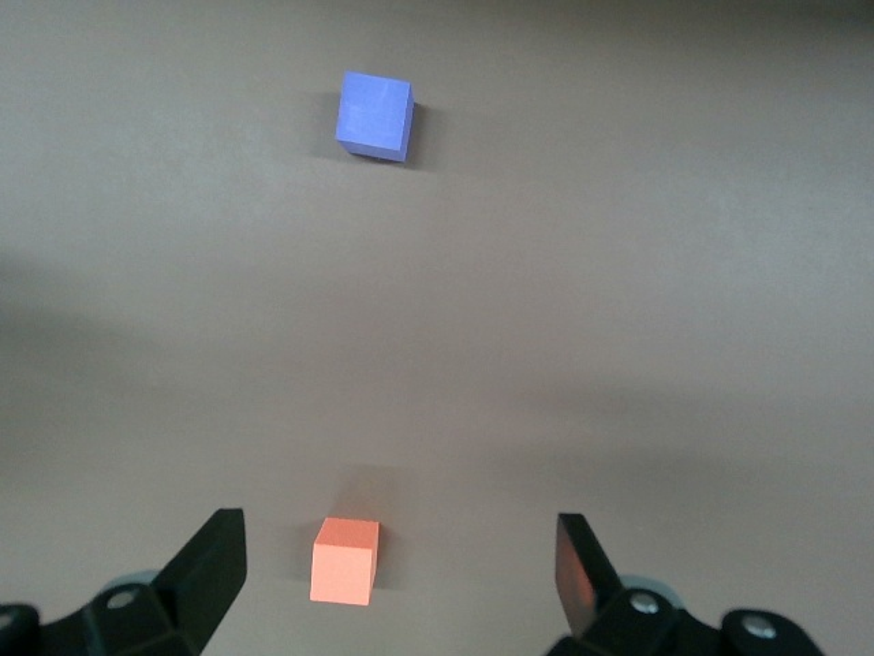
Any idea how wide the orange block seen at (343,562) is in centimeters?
6.7 cm
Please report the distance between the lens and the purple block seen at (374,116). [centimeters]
46.9 cm
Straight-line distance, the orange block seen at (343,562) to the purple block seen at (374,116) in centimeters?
43.3 cm
